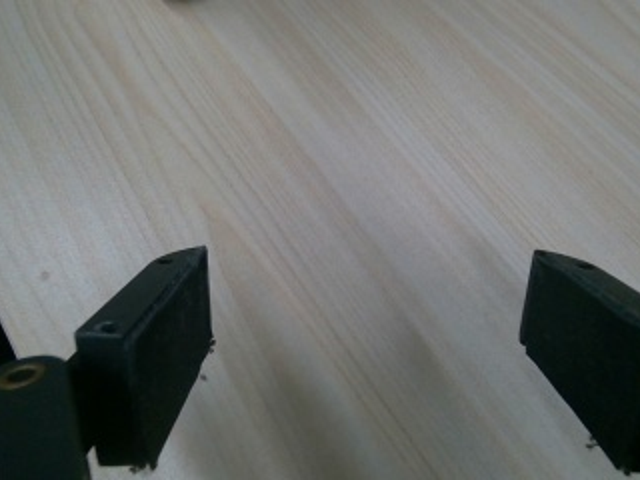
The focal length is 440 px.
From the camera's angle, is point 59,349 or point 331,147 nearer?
point 59,349

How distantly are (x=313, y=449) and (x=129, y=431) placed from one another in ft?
0.224

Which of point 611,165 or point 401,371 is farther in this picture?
point 611,165

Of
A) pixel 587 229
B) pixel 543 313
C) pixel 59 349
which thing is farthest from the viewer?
pixel 587 229

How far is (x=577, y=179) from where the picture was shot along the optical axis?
155 millimetres

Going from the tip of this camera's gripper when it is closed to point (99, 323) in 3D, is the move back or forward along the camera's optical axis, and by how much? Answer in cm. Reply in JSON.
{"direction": "back", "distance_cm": 4.7}

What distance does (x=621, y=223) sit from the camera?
0.149 m

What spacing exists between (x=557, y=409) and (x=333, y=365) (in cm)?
6.8

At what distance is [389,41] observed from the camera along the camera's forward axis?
17.3 cm

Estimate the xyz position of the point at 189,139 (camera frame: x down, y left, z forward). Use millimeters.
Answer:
(-36, 46, 154)

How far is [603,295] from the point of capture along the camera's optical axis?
75 millimetres

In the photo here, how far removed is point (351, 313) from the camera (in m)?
0.135

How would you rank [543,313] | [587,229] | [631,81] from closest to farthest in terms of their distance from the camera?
1. [543,313]
2. [587,229]
3. [631,81]

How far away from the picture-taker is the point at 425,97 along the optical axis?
16.4 centimetres

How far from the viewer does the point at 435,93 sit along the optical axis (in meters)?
0.165

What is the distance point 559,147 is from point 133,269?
155mm

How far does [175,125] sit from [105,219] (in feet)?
0.135

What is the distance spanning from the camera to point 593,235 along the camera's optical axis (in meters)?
0.148

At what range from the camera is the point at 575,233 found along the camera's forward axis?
14.8cm

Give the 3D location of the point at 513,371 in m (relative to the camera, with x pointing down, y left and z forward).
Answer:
(0.040, -0.059, 0.131)

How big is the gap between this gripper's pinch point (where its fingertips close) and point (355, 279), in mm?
28

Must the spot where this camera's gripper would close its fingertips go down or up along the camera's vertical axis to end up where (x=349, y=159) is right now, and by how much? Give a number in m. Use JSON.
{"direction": "up", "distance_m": 0.035}

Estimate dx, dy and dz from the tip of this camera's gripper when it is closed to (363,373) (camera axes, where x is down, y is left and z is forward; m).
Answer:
(0.033, -0.003, 0.017)

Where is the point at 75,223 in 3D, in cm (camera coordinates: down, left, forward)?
(-0.6, 7.9, 14.1)

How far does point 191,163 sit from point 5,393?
10.4cm

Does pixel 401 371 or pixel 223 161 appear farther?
pixel 223 161

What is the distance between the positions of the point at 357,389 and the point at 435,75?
0.393ft
